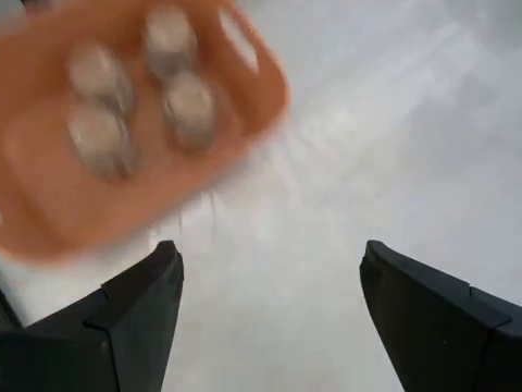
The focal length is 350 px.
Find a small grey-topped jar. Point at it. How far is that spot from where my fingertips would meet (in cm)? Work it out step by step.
Where the fingertips would meet: pixel (270, 261), depth ~ 11.0 cm
Small grey-topped jar: pixel (168, 34), depth ~ 25.1 cm
Ahead = object depth - fingertip depth = 25.1 - 11.0 = 14.1 cm
Right of the fingertips ~ -6.0 cm
Down from the fingertips ~ -13.7 cm
Total distance = sqrt(ahead**2 + right**2 + down**2) = sqrt(14.1**2 + (-6.0)**2 + (-13.7)**2) = 20.6 cm
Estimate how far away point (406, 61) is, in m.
0.350
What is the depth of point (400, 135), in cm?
33.3
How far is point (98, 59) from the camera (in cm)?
23.7
